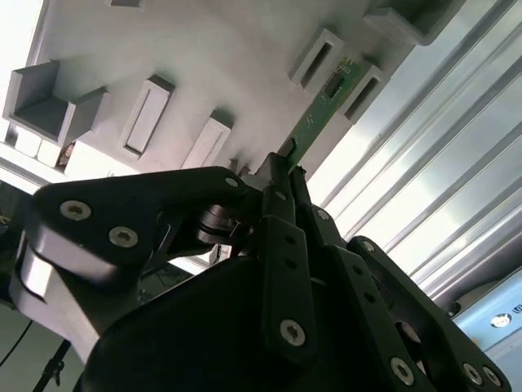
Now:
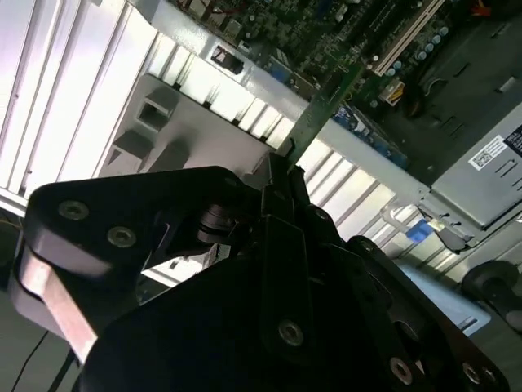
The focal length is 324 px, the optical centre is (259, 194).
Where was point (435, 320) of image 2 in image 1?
on the gripper
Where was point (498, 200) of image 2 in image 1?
out of view
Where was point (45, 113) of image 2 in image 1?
out of view
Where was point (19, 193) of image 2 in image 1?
out of view
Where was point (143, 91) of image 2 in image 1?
out of view
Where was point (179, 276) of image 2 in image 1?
hidden
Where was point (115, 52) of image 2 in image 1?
out of view
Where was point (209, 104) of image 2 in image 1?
out of view
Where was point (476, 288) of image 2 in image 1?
out of view
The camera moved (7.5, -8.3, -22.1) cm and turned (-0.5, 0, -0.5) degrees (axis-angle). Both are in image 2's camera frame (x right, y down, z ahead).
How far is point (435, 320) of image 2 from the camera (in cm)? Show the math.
In image 1: it moves with the camera, so can't triangulate
Depth by eye ≈ 9.2 cm
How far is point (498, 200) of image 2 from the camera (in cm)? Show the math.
In image 1: out of view, so can't triangulate
Depth by eye ≈ 24.7 cm
